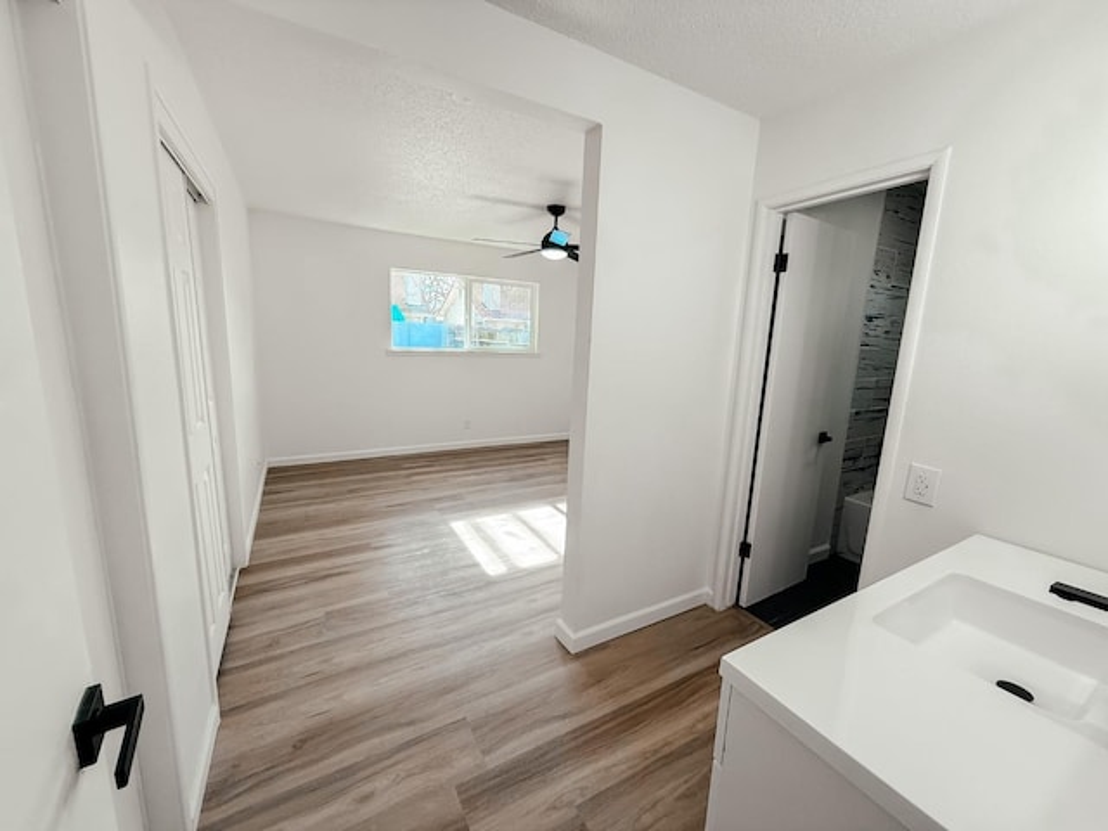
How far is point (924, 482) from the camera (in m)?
1.607
